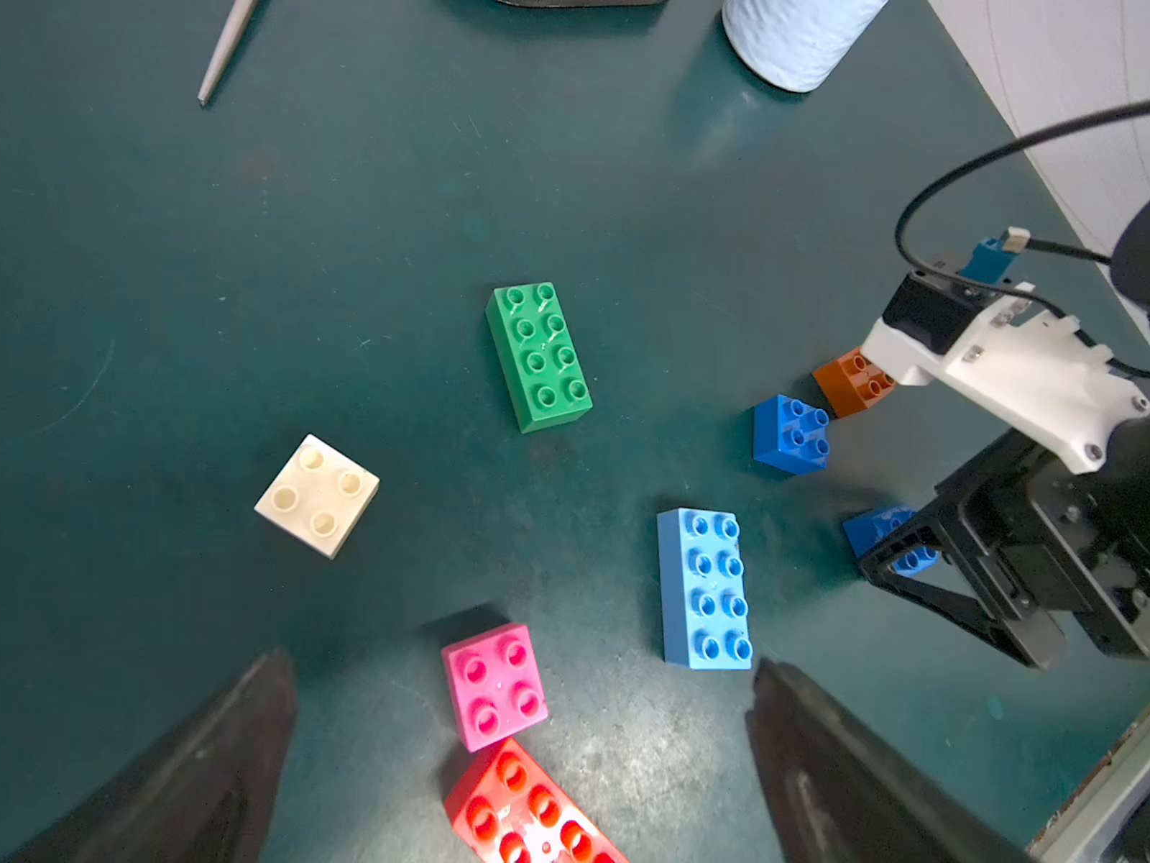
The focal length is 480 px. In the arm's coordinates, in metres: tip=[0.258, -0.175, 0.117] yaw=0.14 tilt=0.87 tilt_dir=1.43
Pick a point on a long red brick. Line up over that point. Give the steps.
Long red brick: at (527, 811)
Going straight down, the gripper lands at: (448, 658)
Offset right in the picture: about 0.031 m
Offset up in the picture: about -0.047 m
Picture right, in the arm's axes = (cos(yaw), sin(yaw)) = (cos(0.14), sin(0.14)) = (0.990, 0.140)
Picture up, in the arm's axes = (-sin(yaw), cos(yaw)) = (-0.140, 0.990)
Move = offset right * picture right + offset up * picture up = 0.031 * (0.990, 0.140) + (-0.047) * (-0.140, 0.990) = (0.037, -0.042) m
New position = tip + move = (0.258, -0.175) + (0.037, -0.042) = (0.295, -0.217) m
Length of the move = sqrt(0.037^2 + (-0.042)^2) = 0.056 m
Lined up already (within 0.02 m)? 0.056 >= 0.02, so no
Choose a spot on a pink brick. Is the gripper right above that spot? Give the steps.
Pink brick: at (494, 685)
Going straight down, the gripper lands at: (448, 658)
Offset right in the picture: about 0.018 m
Offset up in the picture: about -0.010 m
Picture right, in the arm's axes = (cos(yaw), sin(yaw)) = (cos(0.14), sin(0.14)) = (0.990, 0.140)
Picture up, in the arm's axes = (-sin(yaw), cos(yaw)) = (-0.140, 0.990)
Move = offset right * picture right + offset up * picture up = 0.018 * (0.990, 0.140) + (-0.010) * (-0.140, 0.990) = (0.019, -0.007) m
New position = tip + move = (0.258, -0.175) + (0.019, -0.007) = (0.277, -0.182) m
Length of the move = sqrt(0.019^2 + (-0.007)^2) = 0.02025 m
Lined up (within 0.02 m)? 0.02025 >= 0.02, so no
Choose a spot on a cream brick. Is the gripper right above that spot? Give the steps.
Cream brick: at (316, 495)
Going straight down, the gripper lands at: (448, 658)
Offset right in the picture: about -0.051 m
Offset up in the picture: about 0.052 m
Picture right, in the arm's axes = (cos(yaw), sin(yaw)) = (cos(0.14), sin(0.14)) = (0.990, 0.140)
Picture up, in the arm's axes = (-sin(yaw), cos(yaw)) = (-0.140, 0.990)
Move = offset right * picture right + offset up * picture up = -0.051 * (0.990, 0.140) + 0.052 * (-0.140, 0.990) = (-0.058, 0.044) m
New position = tip + move = (0.258, -0.175) + (-0.058, 0.044) = (0.200, -0.131) m
Length of the move = sqrt((-0.058)^2 + 0.044^2) = 0.073 m
Lined up (within 0.02 m)? 0.073 >= 0.02, so no
